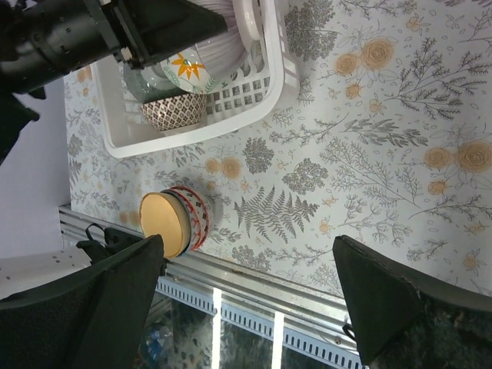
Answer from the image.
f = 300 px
> State the lateral offset of the orange flower @ (188, 67) with respect to the gripper tips. Measure in centimeters. No need to be exact.
8 cm left.
> By how much should the gripper move forward to bring its tips level with the orange flower @ (188, 67), in centimeters? No need to be exact.
32 cm.
